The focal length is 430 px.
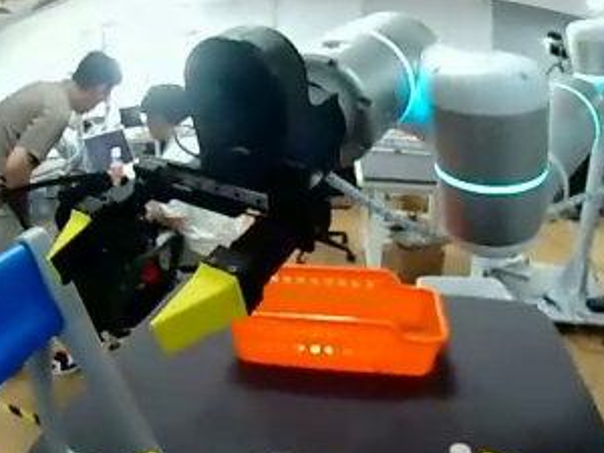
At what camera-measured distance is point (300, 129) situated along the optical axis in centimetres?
23.1

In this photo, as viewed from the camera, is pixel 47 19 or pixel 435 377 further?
pixel 47 19

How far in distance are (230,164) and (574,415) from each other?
506 millimetres

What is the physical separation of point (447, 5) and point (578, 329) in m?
4.199

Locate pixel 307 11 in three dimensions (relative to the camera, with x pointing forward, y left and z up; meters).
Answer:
(4.780, -0.040, 2.669)

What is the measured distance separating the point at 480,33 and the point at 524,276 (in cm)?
365.7

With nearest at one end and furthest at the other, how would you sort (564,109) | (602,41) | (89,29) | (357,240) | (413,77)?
(413,77)
(564,109)
(602,41)
(357,240)
(89,29)

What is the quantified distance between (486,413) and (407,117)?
356mm

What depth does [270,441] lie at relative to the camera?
0.420 meters

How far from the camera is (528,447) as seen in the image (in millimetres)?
385

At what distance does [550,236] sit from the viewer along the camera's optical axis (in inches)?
138.05

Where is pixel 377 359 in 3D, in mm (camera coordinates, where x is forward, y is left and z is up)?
(519, -97, -168)

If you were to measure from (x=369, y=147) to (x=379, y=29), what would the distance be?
11.2 cm

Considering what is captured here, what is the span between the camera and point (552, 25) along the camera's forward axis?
4.391m

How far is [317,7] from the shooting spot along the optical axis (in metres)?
4.737

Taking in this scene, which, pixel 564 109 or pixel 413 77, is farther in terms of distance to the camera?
pixel 564 109

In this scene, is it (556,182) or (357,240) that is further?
(357,240)

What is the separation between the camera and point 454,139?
12.20 inches

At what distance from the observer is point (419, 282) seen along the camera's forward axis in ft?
6.279

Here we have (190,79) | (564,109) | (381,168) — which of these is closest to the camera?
(190,79)

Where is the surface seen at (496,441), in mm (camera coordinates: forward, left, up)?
(401, -221, -236)

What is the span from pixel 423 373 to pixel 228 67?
18.06 inches

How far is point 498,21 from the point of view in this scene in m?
4.554
